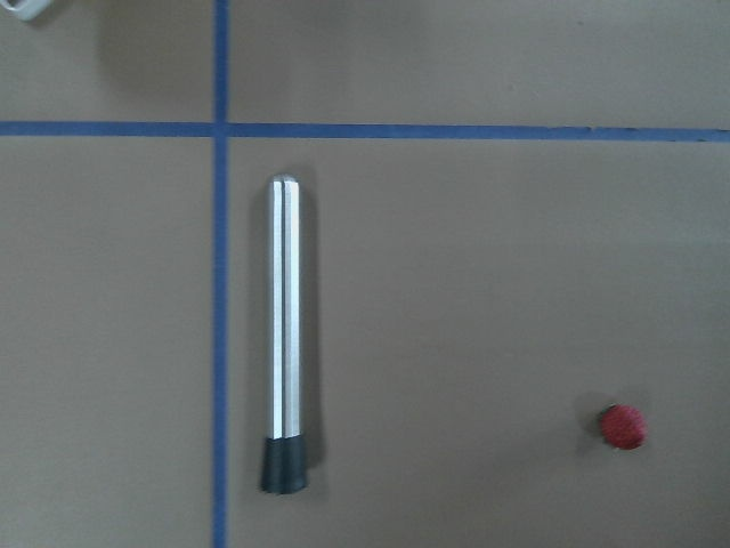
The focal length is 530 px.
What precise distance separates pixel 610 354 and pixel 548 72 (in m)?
0.212

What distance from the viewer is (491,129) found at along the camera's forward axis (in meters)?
0.382

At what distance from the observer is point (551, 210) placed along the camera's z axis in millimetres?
386

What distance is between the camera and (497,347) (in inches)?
15.08

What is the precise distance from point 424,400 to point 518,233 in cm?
13.7

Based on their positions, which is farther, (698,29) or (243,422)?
(698,29)

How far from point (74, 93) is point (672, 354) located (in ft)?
1.517

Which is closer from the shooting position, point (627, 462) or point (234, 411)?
point (234, 411)

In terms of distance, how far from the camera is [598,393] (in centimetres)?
39.1

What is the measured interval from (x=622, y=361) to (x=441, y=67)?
0.825 feet

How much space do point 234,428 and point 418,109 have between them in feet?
0.844

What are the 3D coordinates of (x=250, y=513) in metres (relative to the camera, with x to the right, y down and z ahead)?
(-0.079, 0.163, 0.366)

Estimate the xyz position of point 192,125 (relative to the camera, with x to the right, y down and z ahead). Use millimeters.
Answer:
(-118, -103, 361)

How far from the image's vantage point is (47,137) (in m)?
0.351

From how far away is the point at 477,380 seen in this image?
0.382m

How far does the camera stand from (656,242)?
394 millimetres

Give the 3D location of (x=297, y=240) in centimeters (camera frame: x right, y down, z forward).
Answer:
(-4.6, -2.5, 35.6)

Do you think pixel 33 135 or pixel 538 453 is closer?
pixel 33 135

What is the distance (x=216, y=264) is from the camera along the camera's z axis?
14.28 inches

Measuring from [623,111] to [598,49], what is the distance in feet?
0.160

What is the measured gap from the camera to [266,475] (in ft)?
1.140
